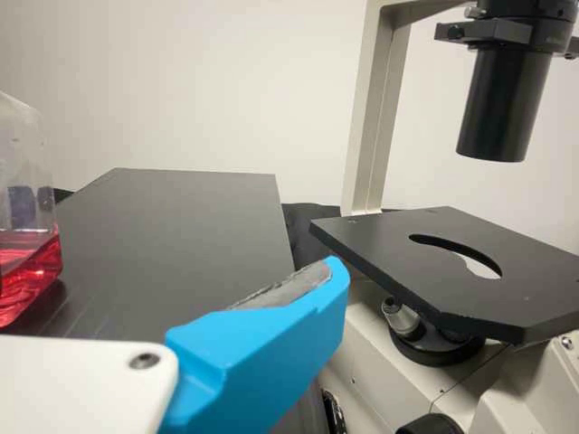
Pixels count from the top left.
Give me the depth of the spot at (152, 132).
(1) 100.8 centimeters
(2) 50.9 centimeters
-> (1)
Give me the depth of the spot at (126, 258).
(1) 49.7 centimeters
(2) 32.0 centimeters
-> (2)
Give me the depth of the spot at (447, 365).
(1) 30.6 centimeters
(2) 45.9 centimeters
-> (1)
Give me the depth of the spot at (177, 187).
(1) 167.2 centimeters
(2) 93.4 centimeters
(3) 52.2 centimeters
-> (3)
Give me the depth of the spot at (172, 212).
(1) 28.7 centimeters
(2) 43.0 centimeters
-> (2)
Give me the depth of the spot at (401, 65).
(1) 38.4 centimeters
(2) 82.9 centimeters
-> (1)
